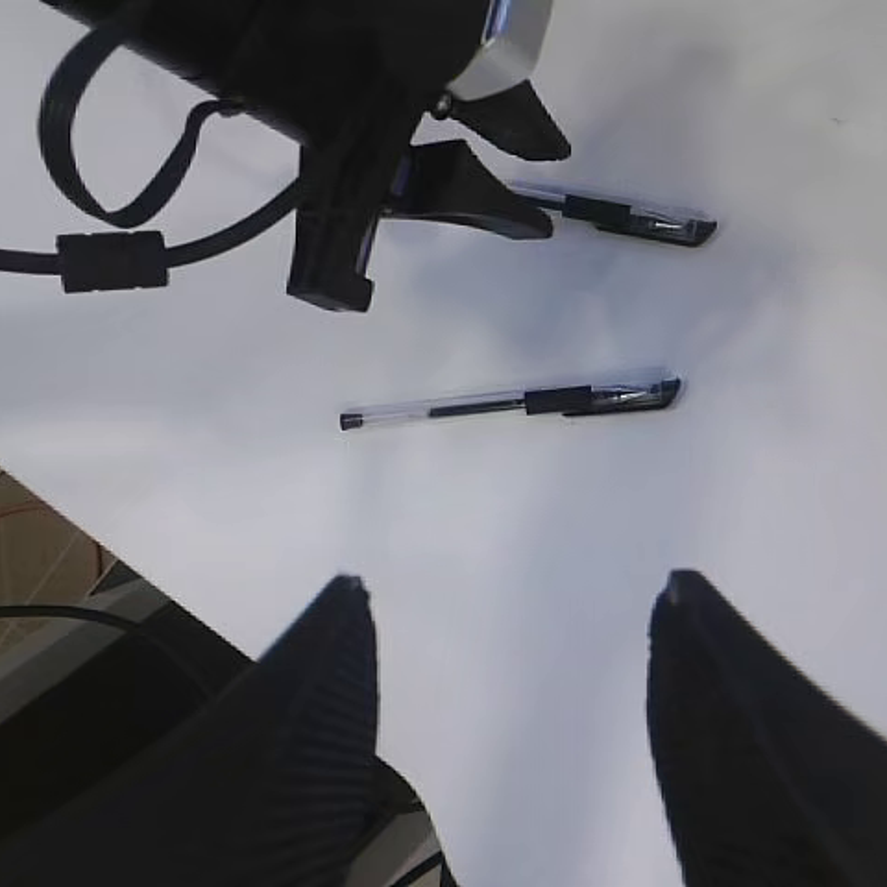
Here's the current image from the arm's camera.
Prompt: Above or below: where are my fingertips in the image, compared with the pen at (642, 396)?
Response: The fingertips appear below the pen at (642, 396) in the image.

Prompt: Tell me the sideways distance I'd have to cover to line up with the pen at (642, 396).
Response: Should be 2.5 inches right.

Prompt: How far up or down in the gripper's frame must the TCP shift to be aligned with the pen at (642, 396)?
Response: You'd move 3.3 inches down.

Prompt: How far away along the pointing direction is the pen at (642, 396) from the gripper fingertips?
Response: About 10.2 inches along the axis.

